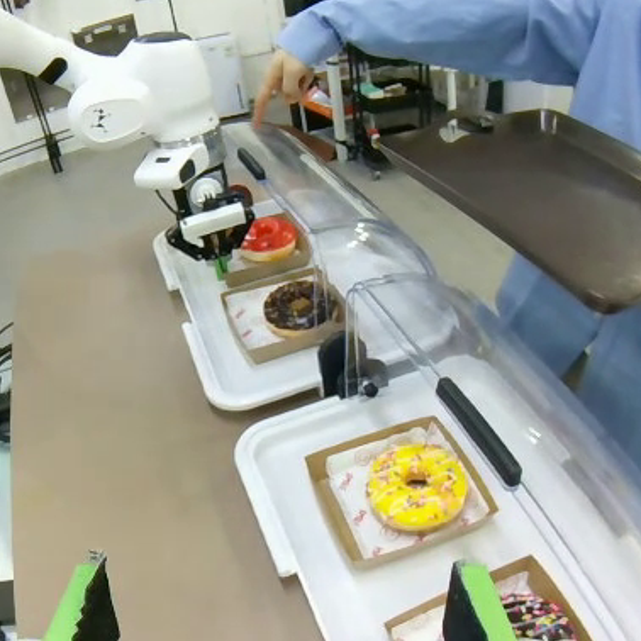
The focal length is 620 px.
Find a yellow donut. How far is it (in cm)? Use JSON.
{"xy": [416, 492], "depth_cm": 53.9}
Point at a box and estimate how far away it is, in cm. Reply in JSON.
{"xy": [317, 462], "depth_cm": 59.5}
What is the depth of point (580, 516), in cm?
33.0
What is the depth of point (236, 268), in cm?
87.7
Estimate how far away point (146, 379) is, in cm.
76.8
